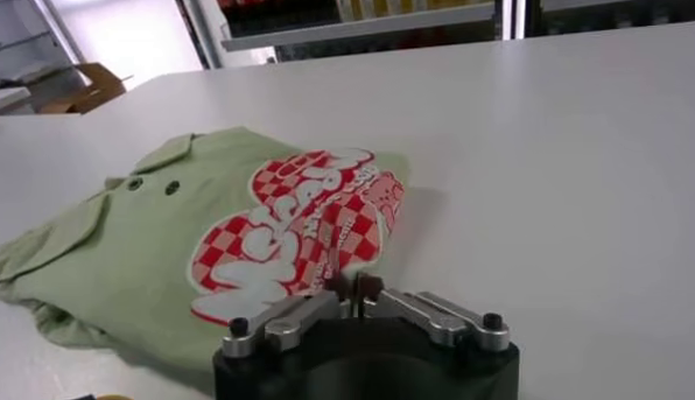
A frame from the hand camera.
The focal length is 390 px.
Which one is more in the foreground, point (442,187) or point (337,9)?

Point (442,187), it seems.

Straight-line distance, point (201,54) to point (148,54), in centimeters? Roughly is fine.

142 cm or so.

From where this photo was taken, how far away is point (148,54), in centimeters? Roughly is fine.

242 cm.

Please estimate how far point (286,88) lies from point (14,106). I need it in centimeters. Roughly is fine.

I'd say 100 cm.

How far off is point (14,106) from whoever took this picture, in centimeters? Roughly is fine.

Depth: 107 cm.

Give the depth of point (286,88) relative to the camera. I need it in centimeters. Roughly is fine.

That's 56 cm.

